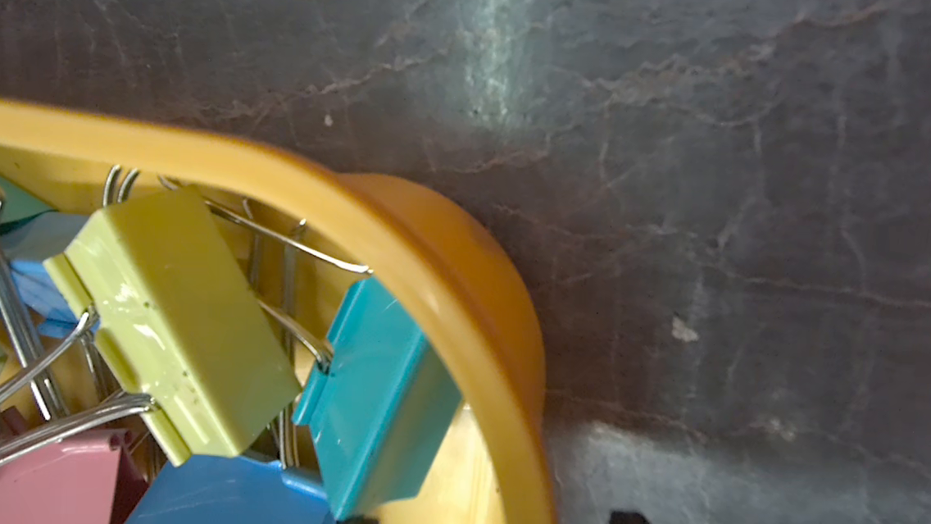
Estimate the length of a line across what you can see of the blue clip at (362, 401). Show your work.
Real size ≈ 3.4 cm
Endpoints: (309, 377), (443, 438)
Apparent size = √((443 - 309)² + (438 - 377)²) = 147 px
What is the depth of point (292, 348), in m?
0.134
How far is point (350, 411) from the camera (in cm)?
11.4
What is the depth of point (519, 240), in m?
0.129
